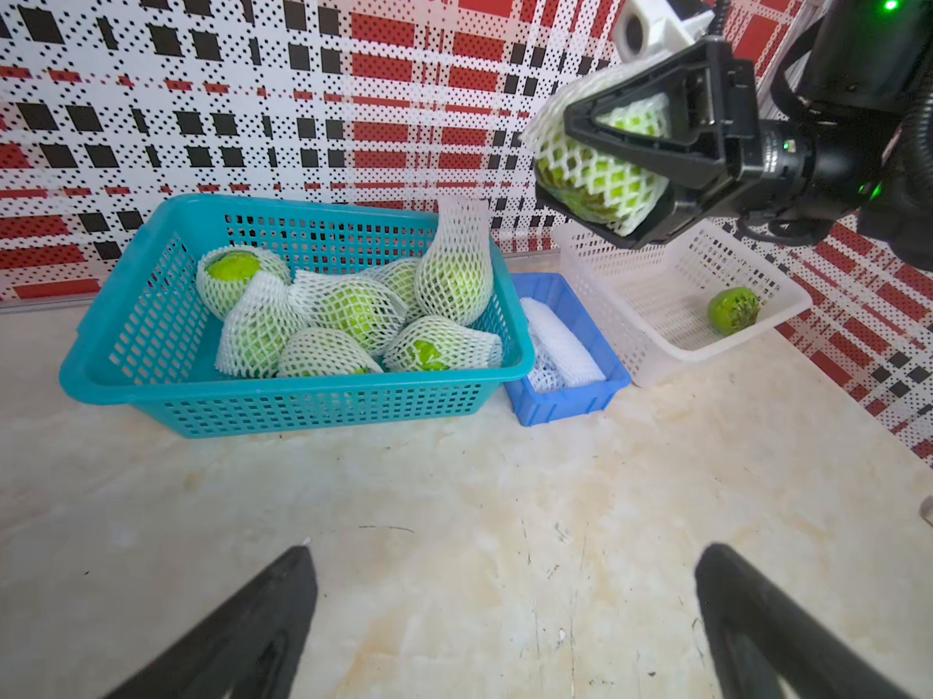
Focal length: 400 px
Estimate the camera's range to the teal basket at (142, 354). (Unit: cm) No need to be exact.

Around 33 centimeters.

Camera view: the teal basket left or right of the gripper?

Left.

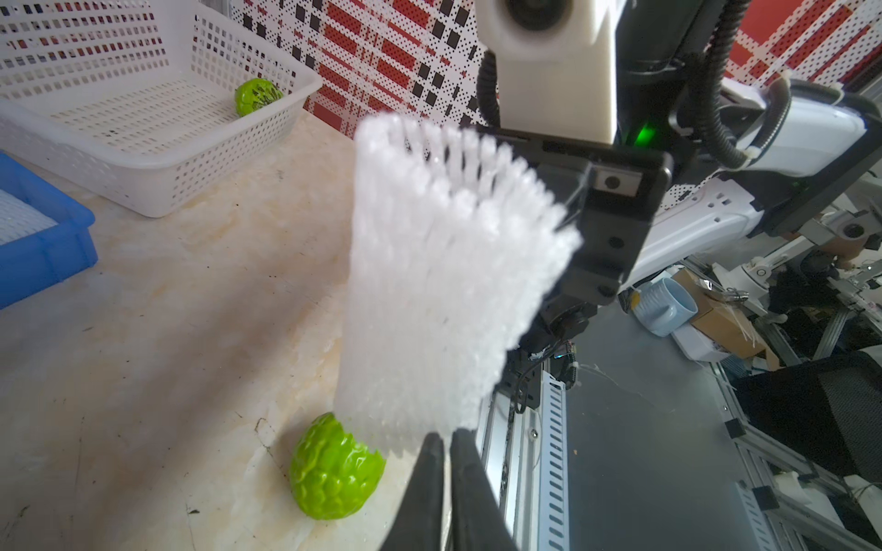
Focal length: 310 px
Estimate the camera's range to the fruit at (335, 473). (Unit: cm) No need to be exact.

Around 23 centimeters.

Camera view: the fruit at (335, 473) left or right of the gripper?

Left.

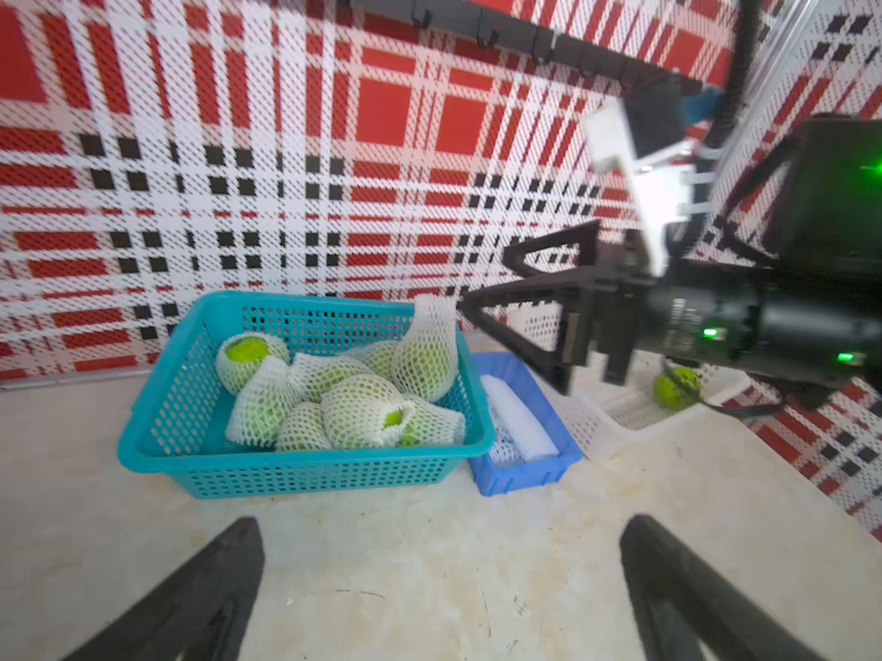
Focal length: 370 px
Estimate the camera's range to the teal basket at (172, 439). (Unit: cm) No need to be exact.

Around 38 centimeters.

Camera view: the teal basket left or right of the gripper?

Left.

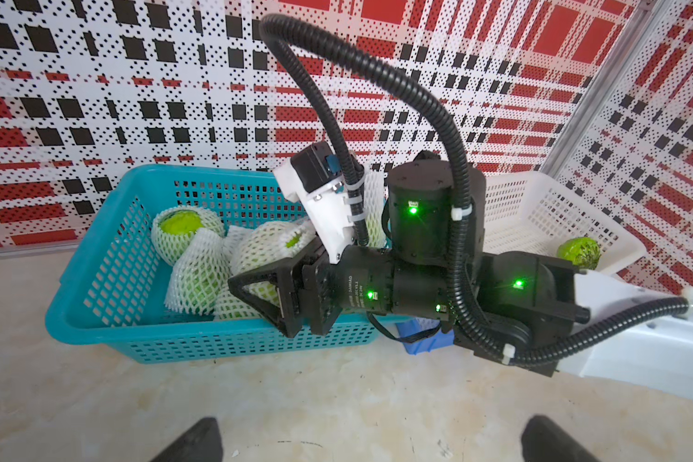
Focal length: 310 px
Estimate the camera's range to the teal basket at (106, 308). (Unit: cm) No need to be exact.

Around 32 centimeters.

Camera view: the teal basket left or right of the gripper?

Left.

